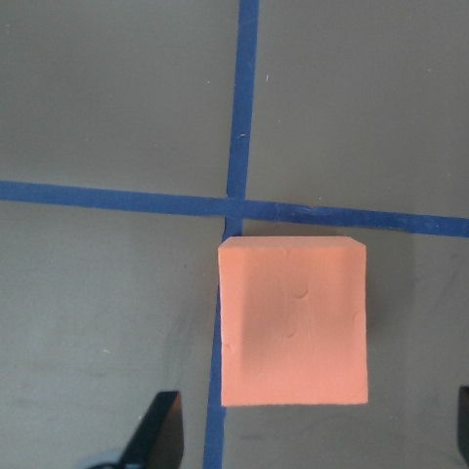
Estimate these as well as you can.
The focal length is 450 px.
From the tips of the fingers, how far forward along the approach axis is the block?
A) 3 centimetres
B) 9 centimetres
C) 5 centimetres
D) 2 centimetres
D

